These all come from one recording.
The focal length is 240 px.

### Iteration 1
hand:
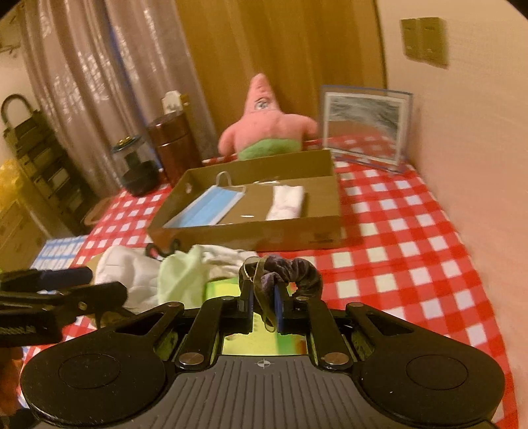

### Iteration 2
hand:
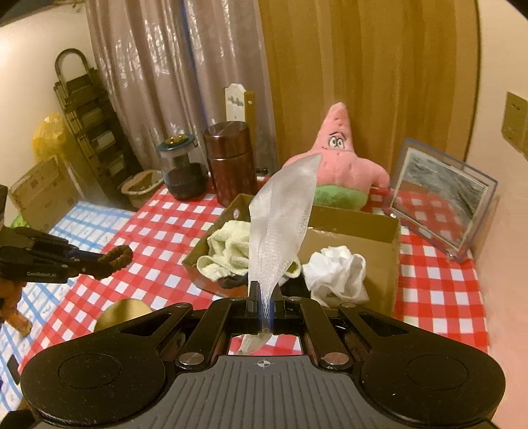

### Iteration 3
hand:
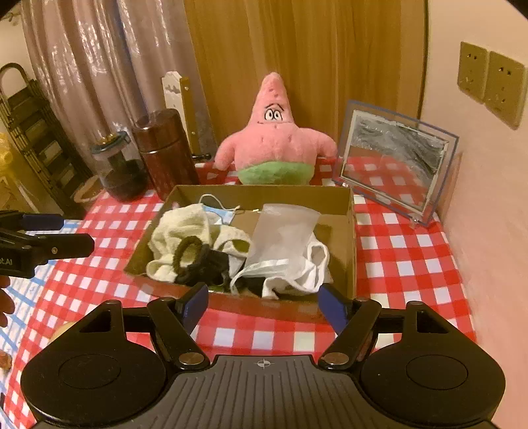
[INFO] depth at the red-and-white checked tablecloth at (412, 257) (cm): 35.5
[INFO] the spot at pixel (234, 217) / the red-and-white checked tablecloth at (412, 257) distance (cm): 32.9
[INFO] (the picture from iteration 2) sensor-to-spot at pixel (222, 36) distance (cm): 115.2
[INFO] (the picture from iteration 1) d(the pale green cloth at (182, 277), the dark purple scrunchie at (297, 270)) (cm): 17.5
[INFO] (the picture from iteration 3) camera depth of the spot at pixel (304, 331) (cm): 30.8
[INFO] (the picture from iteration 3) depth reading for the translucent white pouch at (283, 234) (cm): 35.5
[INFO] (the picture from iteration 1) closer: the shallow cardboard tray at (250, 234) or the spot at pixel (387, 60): shallow cardboard tray at (250, 234)
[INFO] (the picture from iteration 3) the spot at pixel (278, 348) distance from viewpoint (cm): 29.7
